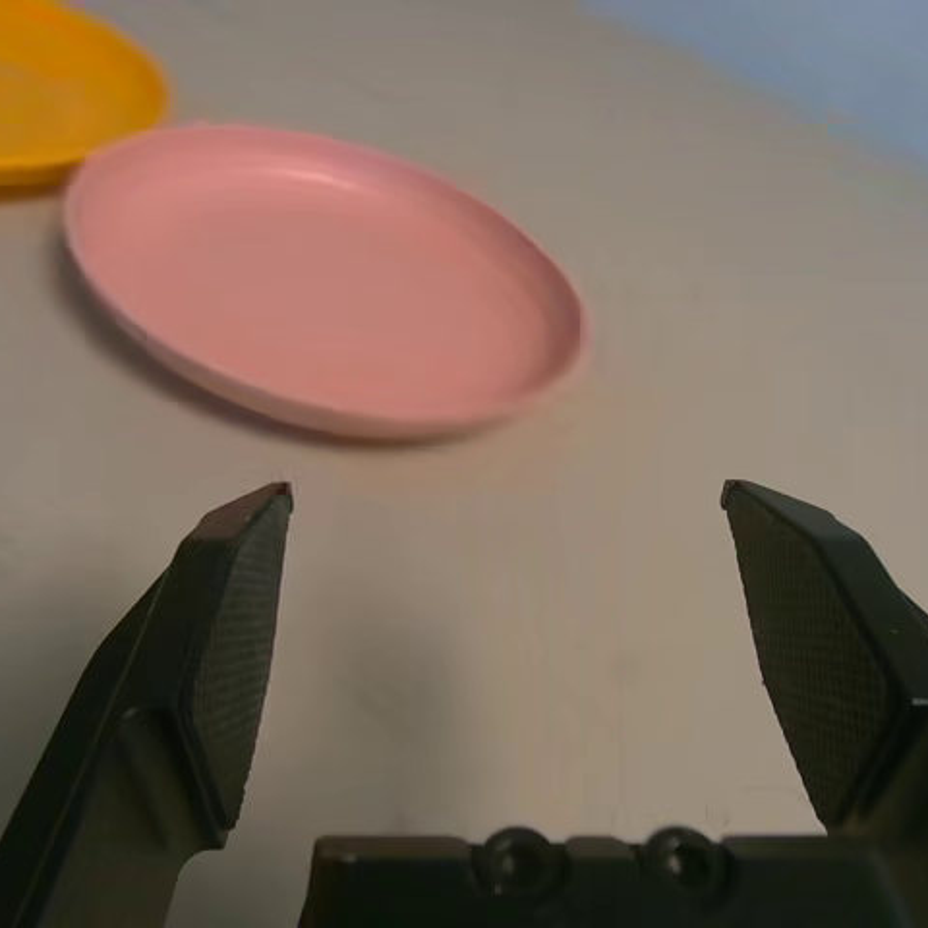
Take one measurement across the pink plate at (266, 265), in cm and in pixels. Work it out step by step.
Actual size ≈ 18.8 cm
Edges: (63, 198), (570, 367)
Apparent size = √((570 − 63)² + (367 − 198)²) = 534 px
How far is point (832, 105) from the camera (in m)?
0.682
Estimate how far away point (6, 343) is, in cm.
23.7
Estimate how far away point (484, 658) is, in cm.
21.2
